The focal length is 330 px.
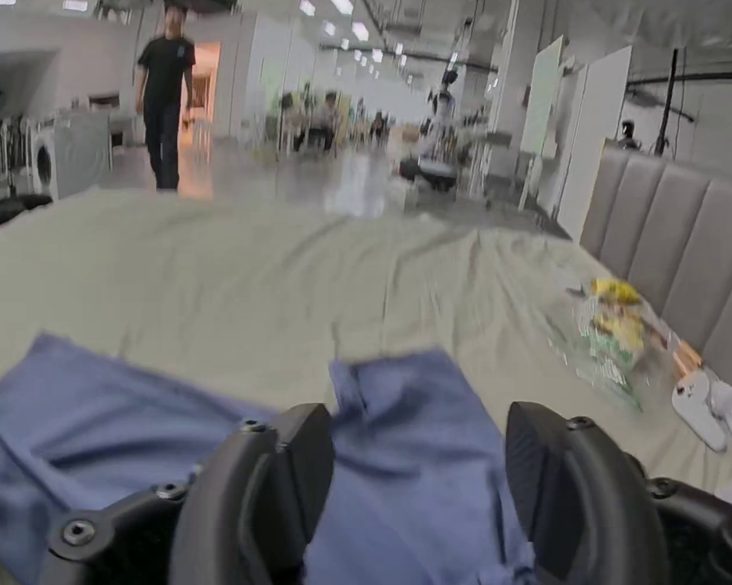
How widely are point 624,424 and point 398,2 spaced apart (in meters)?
8.383

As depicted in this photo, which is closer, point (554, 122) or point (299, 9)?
point (554, 122)

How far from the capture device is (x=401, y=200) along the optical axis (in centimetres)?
313.8

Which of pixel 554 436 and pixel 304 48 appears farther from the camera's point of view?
pixel 304 48

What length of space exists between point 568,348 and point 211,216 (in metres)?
0.921

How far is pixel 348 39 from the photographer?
6.000m

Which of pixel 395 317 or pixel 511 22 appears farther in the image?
pixel 511 22

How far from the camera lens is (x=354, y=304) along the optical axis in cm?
54.6

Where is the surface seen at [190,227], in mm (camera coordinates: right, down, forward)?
(-459, -155, 784)

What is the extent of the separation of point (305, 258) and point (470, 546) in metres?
0.587

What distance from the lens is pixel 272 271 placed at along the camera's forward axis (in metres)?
0.623

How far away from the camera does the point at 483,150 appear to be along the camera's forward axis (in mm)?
4222

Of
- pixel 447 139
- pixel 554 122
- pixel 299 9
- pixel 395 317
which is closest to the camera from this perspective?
pixel 395 317

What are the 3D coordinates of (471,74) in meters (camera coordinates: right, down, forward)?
(2.094, -4.619, 5.794)

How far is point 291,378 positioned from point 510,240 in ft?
2.539

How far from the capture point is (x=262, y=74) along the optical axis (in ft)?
19.751

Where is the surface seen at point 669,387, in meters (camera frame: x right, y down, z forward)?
(0.464, 0.165, 0.360)

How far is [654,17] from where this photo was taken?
513 mm

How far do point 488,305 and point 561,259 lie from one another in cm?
41.0

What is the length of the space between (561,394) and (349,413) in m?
0.272

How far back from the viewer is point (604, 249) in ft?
2.574

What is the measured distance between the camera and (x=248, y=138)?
6.142m

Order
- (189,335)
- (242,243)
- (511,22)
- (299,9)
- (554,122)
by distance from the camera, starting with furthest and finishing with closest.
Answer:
1. (299,9)
2. (511,22)
3. (554,122)
4. (242,243)
5. (189,335)
